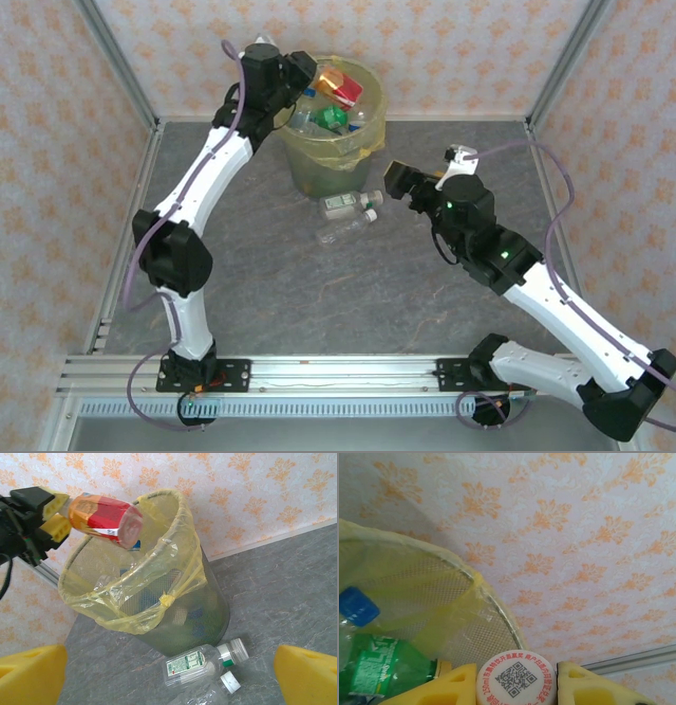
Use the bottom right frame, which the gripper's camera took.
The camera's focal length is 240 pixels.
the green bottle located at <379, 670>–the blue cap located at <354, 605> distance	7.8 cm
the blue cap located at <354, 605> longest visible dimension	3.2 cm
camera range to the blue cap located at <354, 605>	19.0 cm
